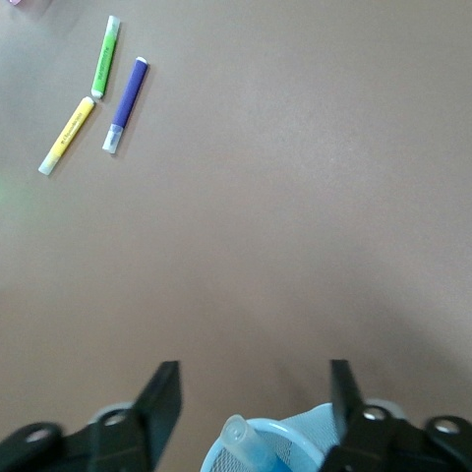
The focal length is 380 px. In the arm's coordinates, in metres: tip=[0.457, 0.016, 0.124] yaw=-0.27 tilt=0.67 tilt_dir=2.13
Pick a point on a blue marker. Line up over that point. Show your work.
Blue marker: pixel (248, 442)
Spot straight below the gripper: (356, 367)
Offset right in the picture: about -0.022 m
Offset up in the picture: about -0.033 m
Picture right, in the arm's axes = (cos(yaw), sin(yaw)) = (cos(-0.27), sin(-0.27)) = (0.964, -0.267)
Picture up, in the arm's axes = (-sin(yaw), cos(yaw)) = (0.267, 0.964)
Move = offset right * picture right + offset up * picture up = -0.022 * (0.964, -0.267) + (-0.033) * (0.267, 0.964) = (-0.030, -0.026) m
Target = tip + move = (0.457, 0.016) + (-0.030, -0.026) = (0.427, -0.010) m
Length of the move = sqrt((-0.030)^2 + (-0.026)^2) = 0.040 m
Lined up before moving (within 0.02 m)? 0.040 >= 0.02, so no
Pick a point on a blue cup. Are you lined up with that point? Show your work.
Blue cup: pixel (302, 448)
Spot straight below the gripper: (356, 367)
Offset right in the picture: about 0.003 m
Offset up in the picture: about -0.036 m
Picture right, in the arm's axes = (cos(yaw), sin(yaw)) = (cos(-0.27), sin(-0.27)) = (0.964, -0.267)
Picture up, in the arm's axes = (-sin(yaw), cos(yaw)) = (0.267, 0.964)
Move = offset right * picture right + offset up * picture up = 0.003 * (0.964, -0.267) + (-0.036) * (0.267, 0.964) = (-0.007, -0.036) m
Target = tip + move = (0.457, 0.016) + (-0.007, -0.036) = (0.450, -0.020) m
Length of the move = sqrt((-0.007)^2 + (-0.036)^2) = 0.037 m
Lined up (within 0.02 m)? 0.037 >= 0.02, so no
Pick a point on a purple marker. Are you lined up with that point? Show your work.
Purple marker: pixel (127, 102)
Spot straight below the gripper: (356, 367)
Offset right in the picture: about -0.279 m
Offset up in the picture: about 0.330 m
Picture right, in the arm's axes = (cos(yaw), sin(yaw)) = (cos(-0.27), sin(-0.27)) = (0.964, -0.267)
Picture up, in the arm's axes = (-sin(yaw), cos(yaw)) = (0.267, 0.964)
Move = offset right * picture right + offset up * picture up = -0.279 * (0.964, -0.267) + 0.330 * (0.267, 0.964) = (-0.181, 0.393) m
Target = tip + move = (0.457, 0.016) + (-0.181, 0.393) = (0.276, 0.409) m
Length of the move = sqrt((-0.181)^2 + 0.393^2) = 0.433 m
Lined up (within 0.02 m)? 0.433 >= 0.02, so no
